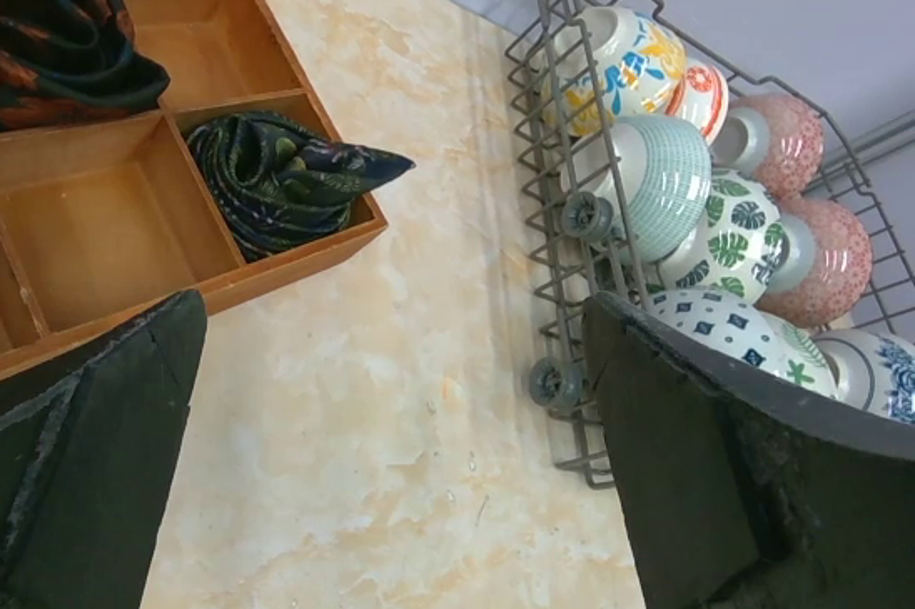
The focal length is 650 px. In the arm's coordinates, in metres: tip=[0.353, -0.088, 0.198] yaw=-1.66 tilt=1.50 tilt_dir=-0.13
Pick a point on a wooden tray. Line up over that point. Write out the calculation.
Wooden tray: pixel (0, 249)
Where the gripper would land: (166, 477)
Error right in the image ≈ -0.088 m
Error up in the image ≈ 0.059 m
Image right, in the arm's axes = (cos(yaw), sin(yaw)) = (cos(-1.66), sin(-1.66)) = (-0.089, -0.996)
Image up, in the arm's axes = (-sin(yaw), cos(yaw)) = (0.996, -0.089)
Move = error right · image right + error up · image up = -0.088 · (-0.089, -0.996) + 0.059 · (0.996, -0.089) = (0.067, 0.082) m
Goal = tip + move = (0.353, -0.088) + (0.067, 0.082) = (0.420, -0.006) m
Length of the move = √(0.067² + 0.082²) = 0.106 m
Lined up to begin with (within 0.02 m)? 0.106 ≥ 0.02, so no
